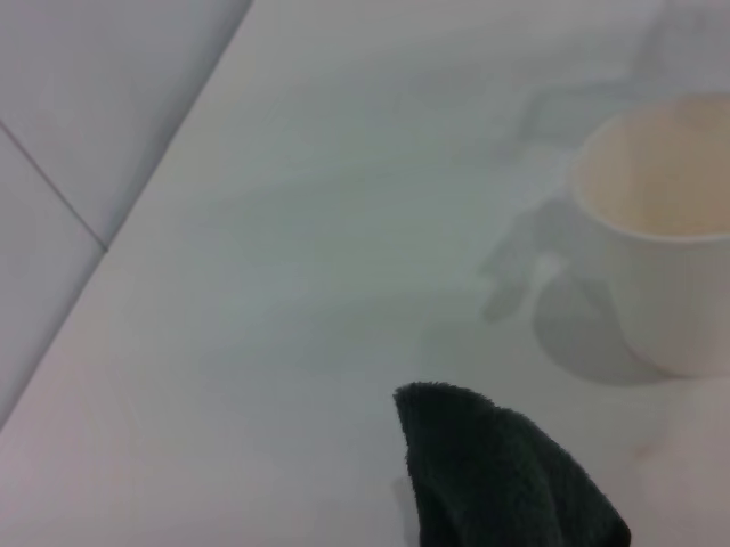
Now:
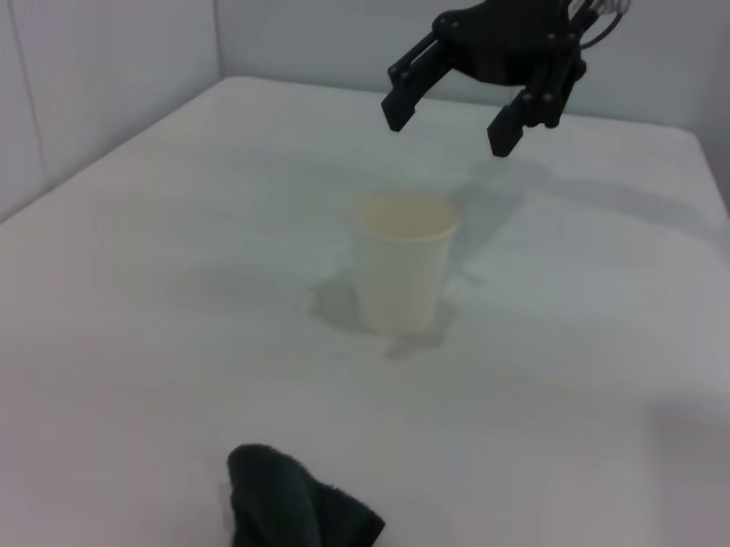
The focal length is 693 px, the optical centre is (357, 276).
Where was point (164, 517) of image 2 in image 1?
out of view
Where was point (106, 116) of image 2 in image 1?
[137, 114]
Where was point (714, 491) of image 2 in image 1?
out of view
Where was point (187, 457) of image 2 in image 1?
out of view
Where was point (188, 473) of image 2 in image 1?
out of view
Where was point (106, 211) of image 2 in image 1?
[183, 261]
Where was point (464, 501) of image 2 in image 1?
out of view
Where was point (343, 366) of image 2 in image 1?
[657, 473]
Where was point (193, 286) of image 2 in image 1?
[340, 363]
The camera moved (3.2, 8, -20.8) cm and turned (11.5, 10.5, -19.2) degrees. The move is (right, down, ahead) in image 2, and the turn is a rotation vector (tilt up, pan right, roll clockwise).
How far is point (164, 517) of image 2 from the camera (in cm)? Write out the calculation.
Same point in image 1: out of view, so can't triangulate
Estimated depth ≈ 33.3 cm
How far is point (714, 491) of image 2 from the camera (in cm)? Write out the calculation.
Same point in image 1: out of view, so can't triangulate
Estimated depth ≈ 36.8 cm
